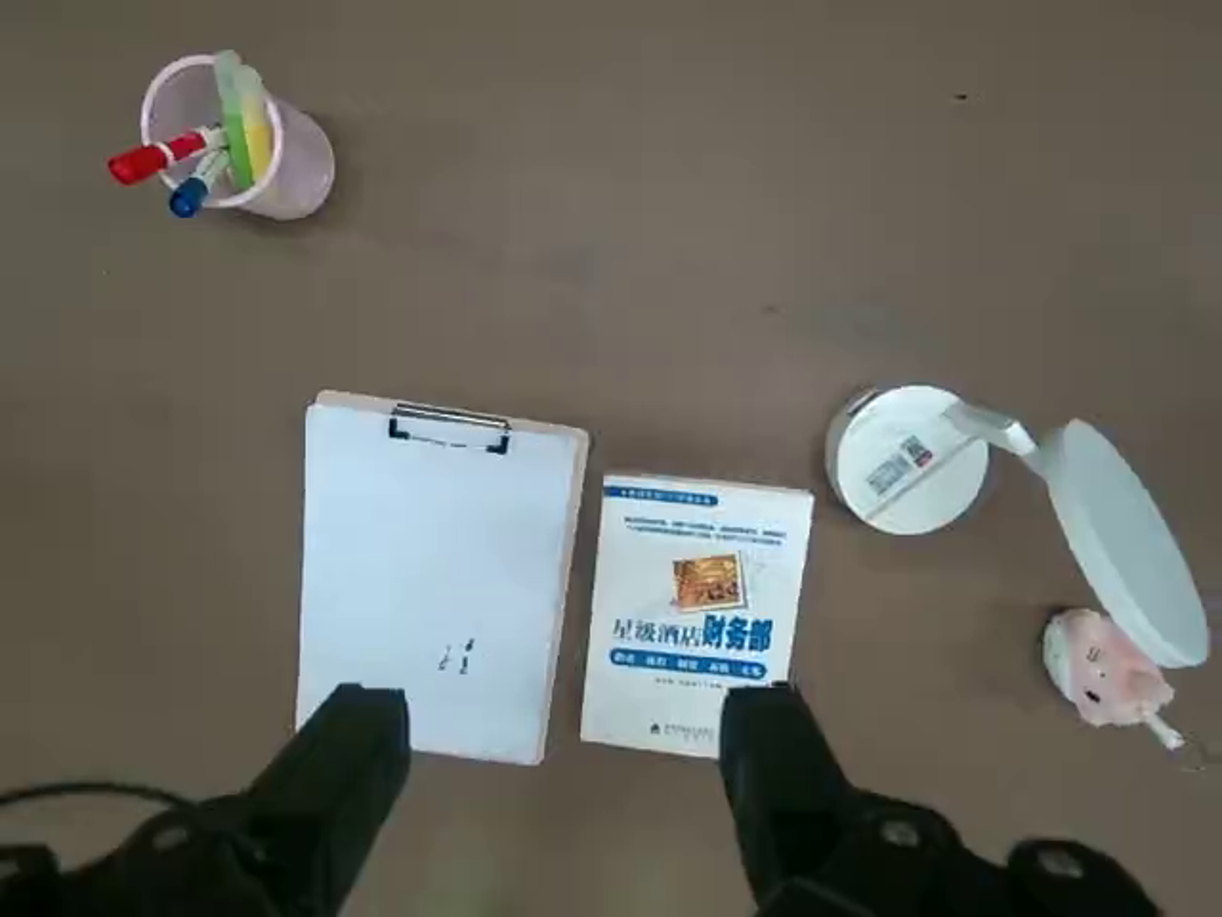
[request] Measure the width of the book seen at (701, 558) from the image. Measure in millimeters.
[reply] Approximately 170 millimeters.
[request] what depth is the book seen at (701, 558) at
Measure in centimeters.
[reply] Approximately 60.7 centimeters.
